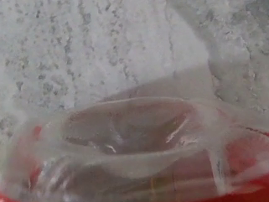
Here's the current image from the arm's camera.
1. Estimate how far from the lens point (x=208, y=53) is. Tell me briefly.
From where the picture was taken, point (x=208, y=53) is about 107 mm away.
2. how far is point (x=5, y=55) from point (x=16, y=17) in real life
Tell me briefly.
Going straight from point (x=16, y=17) to point (x=5, y=55) covers 11 mm.
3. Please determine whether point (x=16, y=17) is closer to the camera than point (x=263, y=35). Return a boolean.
true
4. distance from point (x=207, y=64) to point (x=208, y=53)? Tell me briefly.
As the crow flies, point (x=207, y=64) to point (x=208, y=53) is 4 mm.
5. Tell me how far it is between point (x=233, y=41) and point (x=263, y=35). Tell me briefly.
The vector from point (x=233, y=41) to point (x=263, y=35) has a length of 12 mm.
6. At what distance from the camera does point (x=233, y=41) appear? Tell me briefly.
The camera is separated from point (x=233, y=41) by 109 mm.
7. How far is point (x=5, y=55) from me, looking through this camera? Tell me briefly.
Along the camera's viewing axis, point (x=5, y=55) is 91 mm out.
